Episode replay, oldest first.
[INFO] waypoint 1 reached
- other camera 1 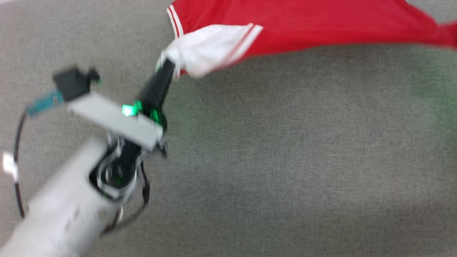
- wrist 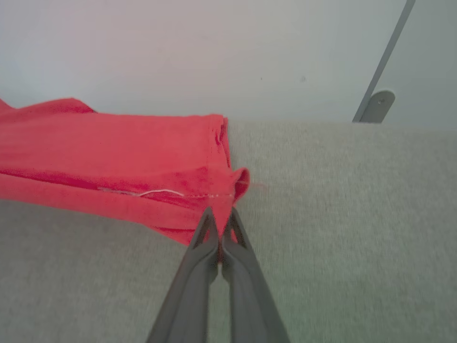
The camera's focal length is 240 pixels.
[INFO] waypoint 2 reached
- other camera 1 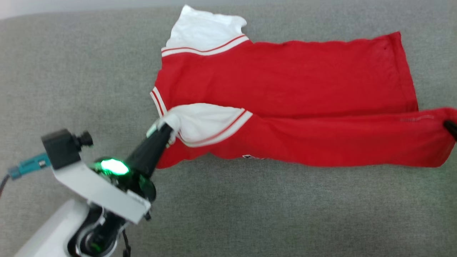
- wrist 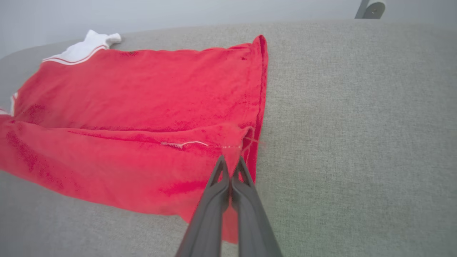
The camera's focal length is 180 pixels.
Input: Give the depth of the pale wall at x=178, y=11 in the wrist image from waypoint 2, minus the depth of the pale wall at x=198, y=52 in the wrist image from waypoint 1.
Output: 112 millimeters
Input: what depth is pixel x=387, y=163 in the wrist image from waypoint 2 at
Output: about 164 millimeters
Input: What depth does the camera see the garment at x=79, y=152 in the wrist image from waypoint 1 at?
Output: about 214 millimeters
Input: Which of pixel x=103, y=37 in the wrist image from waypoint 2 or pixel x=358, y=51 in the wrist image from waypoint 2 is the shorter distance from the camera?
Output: pixel x=358, y=51 in the wrist image from waypoint 2
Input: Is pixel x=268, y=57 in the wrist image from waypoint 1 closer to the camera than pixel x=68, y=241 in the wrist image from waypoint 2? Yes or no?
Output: no
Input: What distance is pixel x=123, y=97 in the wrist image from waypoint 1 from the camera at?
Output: about 402 millimeters
